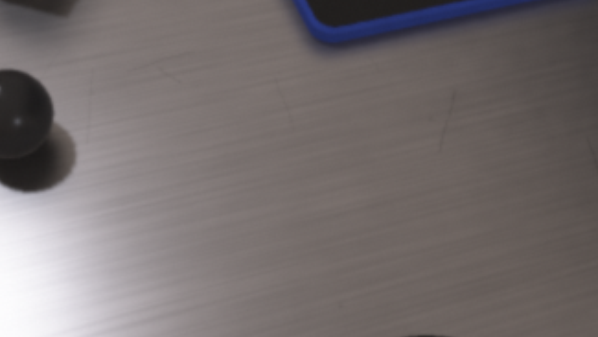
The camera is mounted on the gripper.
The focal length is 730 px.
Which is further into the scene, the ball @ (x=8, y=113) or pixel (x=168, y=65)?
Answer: pixel (x=168, y=65)
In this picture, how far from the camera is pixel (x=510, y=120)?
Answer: approx. 28.8 cm
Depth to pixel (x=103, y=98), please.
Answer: approx. 27.2 cm
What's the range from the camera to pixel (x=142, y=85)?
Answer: approx. 27.7 cm
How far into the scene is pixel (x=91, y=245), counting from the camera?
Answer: approx. 23.7 cm
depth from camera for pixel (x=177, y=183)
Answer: approx. 25.5 cm
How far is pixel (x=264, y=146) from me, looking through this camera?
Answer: approx. 26.8 cm
